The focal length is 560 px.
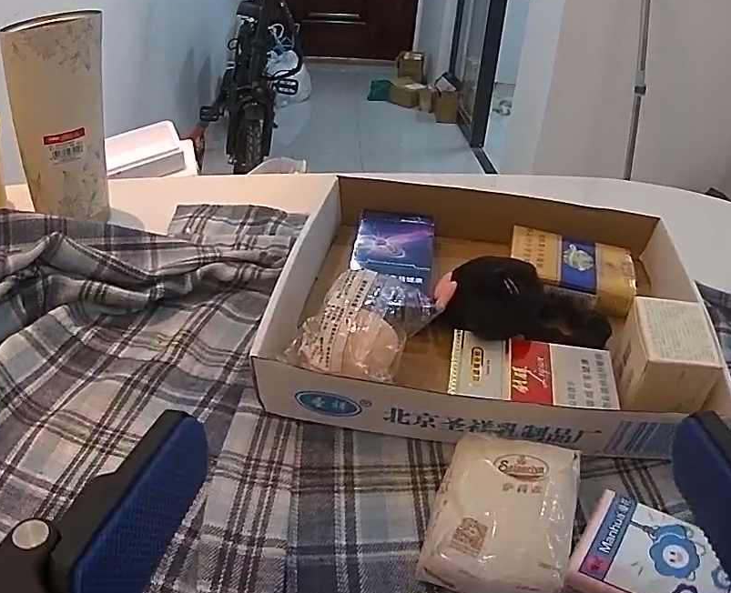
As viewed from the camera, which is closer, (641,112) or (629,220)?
(629,220)

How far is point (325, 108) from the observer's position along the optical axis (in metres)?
2.990

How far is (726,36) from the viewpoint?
4.278 ft

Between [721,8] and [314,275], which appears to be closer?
[314,275]

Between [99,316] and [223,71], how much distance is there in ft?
9.886

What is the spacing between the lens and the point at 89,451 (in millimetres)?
244

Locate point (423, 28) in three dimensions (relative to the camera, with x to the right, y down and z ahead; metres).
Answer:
(0.364, -1.831, 3.510)

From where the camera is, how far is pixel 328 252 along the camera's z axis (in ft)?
1.236

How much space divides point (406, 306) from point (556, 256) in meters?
0.114

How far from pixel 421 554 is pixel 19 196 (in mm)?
465

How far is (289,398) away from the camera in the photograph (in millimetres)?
262

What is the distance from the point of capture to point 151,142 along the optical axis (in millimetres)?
1307

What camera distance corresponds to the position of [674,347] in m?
0.245

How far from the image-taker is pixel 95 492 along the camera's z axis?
0.082 meters

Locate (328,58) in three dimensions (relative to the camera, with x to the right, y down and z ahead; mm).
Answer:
(-310, -1738, 3860)

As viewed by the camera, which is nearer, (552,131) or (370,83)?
(552,131)

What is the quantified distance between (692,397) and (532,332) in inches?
3.80

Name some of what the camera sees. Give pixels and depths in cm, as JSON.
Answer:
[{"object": "cardboard box", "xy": [487, 420], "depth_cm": 24.5}]
